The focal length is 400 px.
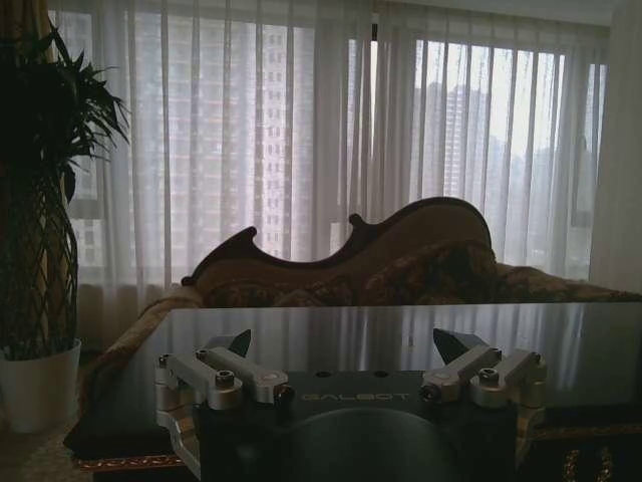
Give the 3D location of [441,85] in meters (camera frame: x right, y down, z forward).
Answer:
(0.841, -1.119, 2.753)

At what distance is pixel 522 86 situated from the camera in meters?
2.841

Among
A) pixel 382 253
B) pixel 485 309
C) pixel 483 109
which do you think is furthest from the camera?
pixel 483 109

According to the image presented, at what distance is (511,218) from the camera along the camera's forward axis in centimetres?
290.9

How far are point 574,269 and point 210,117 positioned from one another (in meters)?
2.931

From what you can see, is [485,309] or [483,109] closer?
[485,309]

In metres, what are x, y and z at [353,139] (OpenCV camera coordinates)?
(0.215, -0.719, 2.664)

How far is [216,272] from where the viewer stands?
6.393 ft

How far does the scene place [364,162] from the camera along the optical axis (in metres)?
2.698

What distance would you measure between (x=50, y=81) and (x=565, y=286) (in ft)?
7.372

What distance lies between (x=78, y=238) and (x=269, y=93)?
4.935 feet

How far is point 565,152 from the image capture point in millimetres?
2964

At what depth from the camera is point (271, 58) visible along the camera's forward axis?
250.5 cm

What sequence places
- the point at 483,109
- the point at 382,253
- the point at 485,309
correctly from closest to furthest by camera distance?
the point at 485,309
the point at 382,253
the point at 483,109

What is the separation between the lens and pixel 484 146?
283.9 centimetres

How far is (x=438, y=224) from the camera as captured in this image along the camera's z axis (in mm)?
2124

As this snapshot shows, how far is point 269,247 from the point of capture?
8.568ft

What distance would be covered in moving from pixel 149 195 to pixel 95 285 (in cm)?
67.5

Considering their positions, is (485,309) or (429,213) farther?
(429,213)

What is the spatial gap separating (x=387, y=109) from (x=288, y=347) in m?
2.430

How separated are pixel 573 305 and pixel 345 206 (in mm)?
1897

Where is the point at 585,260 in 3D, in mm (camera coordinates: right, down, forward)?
(2068, 115, 3072)

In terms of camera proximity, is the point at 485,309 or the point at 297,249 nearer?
the point at 485,309
